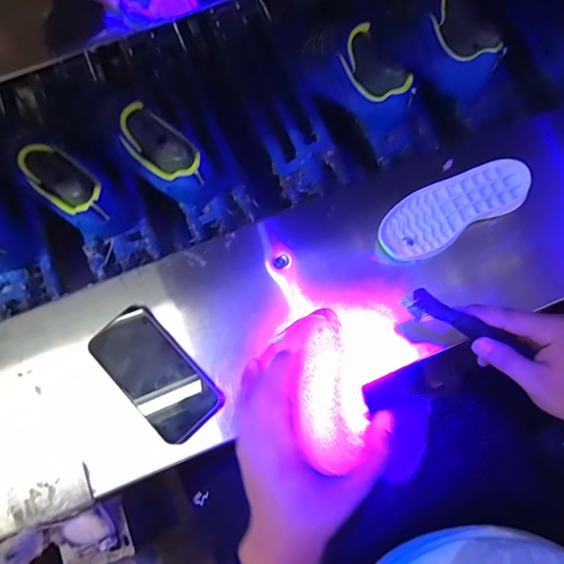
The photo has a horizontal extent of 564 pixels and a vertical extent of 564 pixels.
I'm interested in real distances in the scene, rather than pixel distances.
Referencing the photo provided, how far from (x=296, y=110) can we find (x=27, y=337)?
0.47 m

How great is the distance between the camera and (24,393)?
0.53 meters

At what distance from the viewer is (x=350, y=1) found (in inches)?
27.73

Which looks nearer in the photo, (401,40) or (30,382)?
(30,382)

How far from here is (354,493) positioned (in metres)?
0.30

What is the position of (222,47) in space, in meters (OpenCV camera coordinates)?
(-0.088, -0.366, 0.711)

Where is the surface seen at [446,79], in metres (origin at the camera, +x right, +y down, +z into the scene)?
(0.235, -0.283, 0.598)

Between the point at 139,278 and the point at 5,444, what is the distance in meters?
0.24

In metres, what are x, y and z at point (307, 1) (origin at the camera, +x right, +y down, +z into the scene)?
(0.047, -0.444, 0.711)

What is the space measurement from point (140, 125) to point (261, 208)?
0.579ft

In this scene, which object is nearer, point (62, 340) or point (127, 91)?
point (62, 340)

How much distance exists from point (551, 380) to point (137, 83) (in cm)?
67.3

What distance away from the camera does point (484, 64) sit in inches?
22.44

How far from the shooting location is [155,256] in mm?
611

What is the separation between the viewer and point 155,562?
0.57 meters

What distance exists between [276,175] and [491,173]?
295 mm

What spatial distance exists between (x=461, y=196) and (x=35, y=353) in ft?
1.84

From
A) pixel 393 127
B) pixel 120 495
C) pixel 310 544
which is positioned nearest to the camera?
pixel 310 544

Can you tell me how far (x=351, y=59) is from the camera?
0.56 m

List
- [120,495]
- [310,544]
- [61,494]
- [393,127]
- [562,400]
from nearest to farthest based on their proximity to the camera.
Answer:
[310,544], [562,400], [61,494], [120,495], [393,127]

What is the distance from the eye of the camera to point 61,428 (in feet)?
1.68

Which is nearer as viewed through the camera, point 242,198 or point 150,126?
point 150,126

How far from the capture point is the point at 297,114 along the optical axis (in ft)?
2.12
